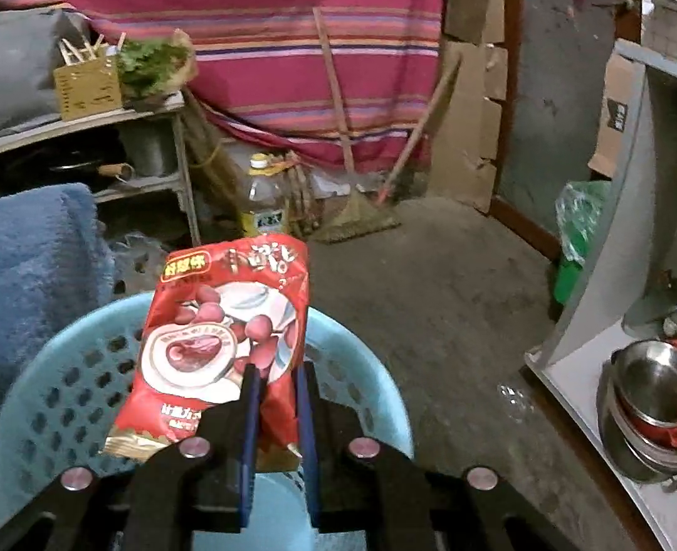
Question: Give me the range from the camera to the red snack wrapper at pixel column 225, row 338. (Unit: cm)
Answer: 13.8 centimetres.

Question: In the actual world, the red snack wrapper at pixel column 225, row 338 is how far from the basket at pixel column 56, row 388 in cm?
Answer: 17.4 centimetres.

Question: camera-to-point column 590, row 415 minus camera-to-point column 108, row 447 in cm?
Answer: 50.2 centimetres.

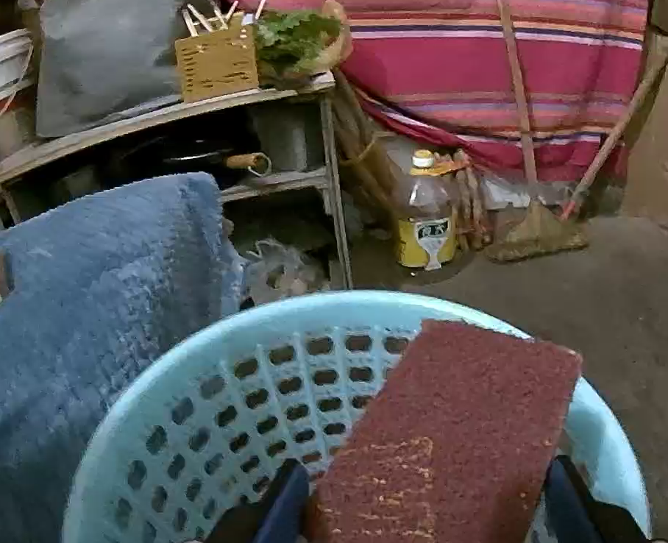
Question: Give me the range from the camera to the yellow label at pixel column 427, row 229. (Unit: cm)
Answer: 108.1 centimetres.

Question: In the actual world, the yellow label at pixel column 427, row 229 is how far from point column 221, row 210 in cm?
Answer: 65.6 centimetres.

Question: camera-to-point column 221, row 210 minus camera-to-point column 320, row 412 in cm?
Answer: 24.5 centimetres.

